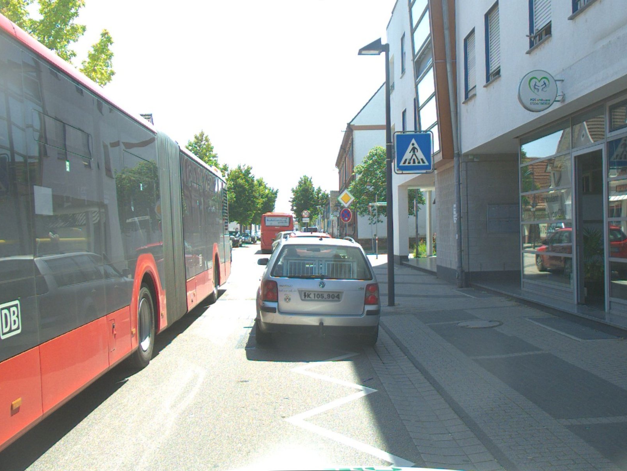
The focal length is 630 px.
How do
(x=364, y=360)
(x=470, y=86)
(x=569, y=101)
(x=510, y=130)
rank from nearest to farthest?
(x=364, y=360) < (x=569, y=101) < (x=510, y=130) < (x=470, y=86)

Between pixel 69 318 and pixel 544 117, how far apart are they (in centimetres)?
865

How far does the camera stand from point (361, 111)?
164 ft

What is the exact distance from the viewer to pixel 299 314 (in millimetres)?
7984

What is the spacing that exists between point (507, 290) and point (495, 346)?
16.6 feet

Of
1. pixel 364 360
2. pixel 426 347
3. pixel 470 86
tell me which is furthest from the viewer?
pixel 470 86

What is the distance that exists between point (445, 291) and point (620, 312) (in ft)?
19.3

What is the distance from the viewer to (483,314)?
11.0 m

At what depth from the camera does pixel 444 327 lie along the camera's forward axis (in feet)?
32.8

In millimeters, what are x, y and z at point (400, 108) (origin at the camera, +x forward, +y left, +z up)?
(25187, -3462, 4834)

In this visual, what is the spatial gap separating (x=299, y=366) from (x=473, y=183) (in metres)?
9.43

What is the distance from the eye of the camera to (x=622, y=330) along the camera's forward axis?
836 cm

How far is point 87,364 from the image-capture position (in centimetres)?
524

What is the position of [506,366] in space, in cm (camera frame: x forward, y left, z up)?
(714, -218, -140)

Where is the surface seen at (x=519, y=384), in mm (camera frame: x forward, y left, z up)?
(6280, -2041, -1408)

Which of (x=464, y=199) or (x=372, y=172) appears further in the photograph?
(x=372, y=172)

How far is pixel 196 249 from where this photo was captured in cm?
1110

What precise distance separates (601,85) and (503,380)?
174 inches

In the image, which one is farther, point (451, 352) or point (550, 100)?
point (550, 100)

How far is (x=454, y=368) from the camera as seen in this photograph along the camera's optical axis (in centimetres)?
715

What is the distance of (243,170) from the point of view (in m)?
74.2

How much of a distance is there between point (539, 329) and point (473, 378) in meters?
2.94
